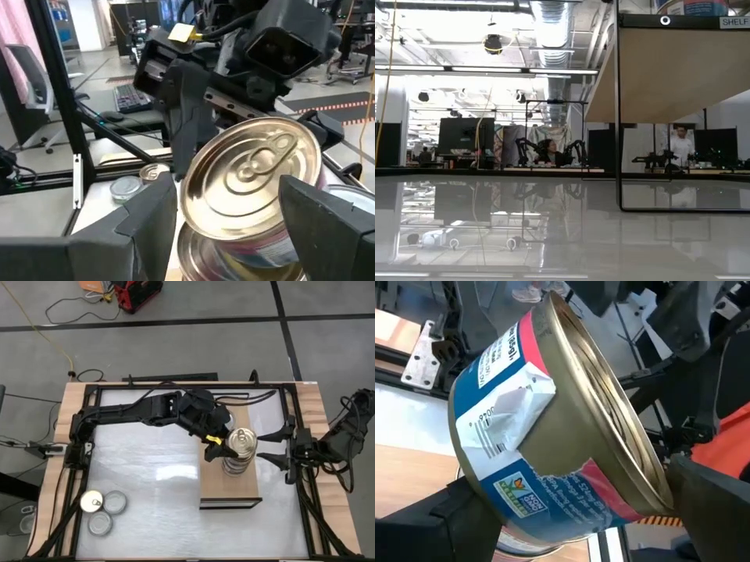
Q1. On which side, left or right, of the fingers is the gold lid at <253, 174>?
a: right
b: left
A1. a

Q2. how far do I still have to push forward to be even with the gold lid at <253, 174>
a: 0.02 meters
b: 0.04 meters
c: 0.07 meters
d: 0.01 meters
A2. b

